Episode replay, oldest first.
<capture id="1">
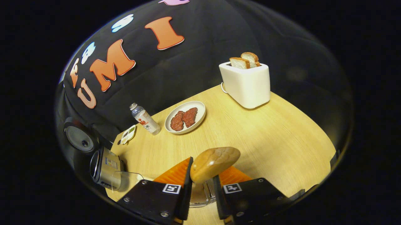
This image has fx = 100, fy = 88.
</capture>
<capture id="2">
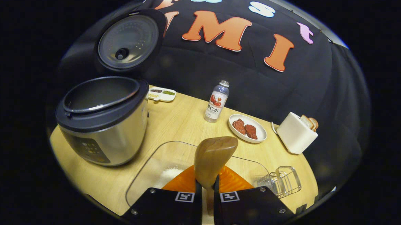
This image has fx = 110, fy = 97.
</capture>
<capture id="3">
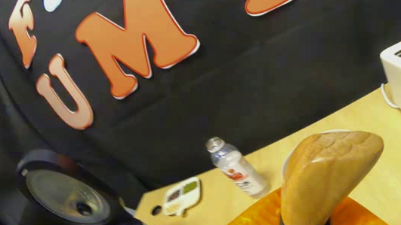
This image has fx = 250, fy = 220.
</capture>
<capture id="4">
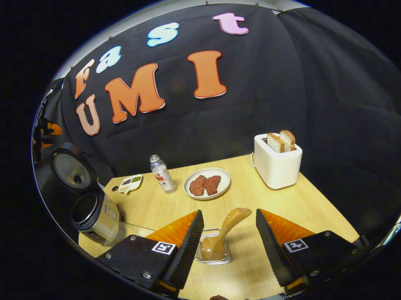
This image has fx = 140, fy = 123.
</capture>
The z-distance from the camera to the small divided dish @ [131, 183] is 0.687 metres.
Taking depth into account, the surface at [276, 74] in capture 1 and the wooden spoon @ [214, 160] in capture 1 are 0.713 metres apart.
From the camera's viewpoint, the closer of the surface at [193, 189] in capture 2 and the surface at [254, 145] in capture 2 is the surface at [193, 189] in capture 2.
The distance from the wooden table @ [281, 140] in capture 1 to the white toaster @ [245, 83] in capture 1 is 0.208 metres.
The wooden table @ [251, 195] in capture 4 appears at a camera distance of 0.415 metres.
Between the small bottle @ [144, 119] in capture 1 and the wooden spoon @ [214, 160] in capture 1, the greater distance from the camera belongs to the small bottle.
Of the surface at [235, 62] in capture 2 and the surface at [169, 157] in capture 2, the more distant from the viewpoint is the surface at [235, 62] in capture 2.
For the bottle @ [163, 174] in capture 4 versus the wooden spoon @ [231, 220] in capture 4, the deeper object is the bottle.
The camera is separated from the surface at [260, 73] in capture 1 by 0.225 metres.
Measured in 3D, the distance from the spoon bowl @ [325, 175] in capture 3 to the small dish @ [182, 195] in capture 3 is 0.730 metres.
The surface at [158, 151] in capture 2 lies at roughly 0.258 metres from the camera.
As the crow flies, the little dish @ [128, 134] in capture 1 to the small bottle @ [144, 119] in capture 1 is 0.331 metres.
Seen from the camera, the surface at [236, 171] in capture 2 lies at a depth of 0.249 metres.
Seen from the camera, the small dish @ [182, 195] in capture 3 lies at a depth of 0.742 metres.
